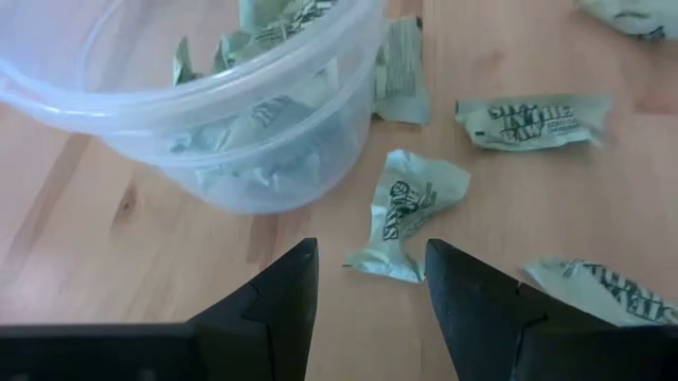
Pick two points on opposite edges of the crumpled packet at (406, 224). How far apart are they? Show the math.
Real size ≈ 4.9 cm
Opposite edges: (387, 277), (432, 159)
Size in the image = sqrt((432 - 387)^2 + (277 - 159)^2) = 126 px
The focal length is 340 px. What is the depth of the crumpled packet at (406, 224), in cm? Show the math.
Depth = focal length * real size / size in the image = 340 * 4.9 / 126 = 13.2 cm
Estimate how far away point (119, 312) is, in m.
0.130
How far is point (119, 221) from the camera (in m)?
0.148
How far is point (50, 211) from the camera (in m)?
0.154
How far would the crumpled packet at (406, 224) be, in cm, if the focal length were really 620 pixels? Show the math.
Depth = focal length * real size / size in the image = 620 * 4.9 / 126 = 24.1 cm
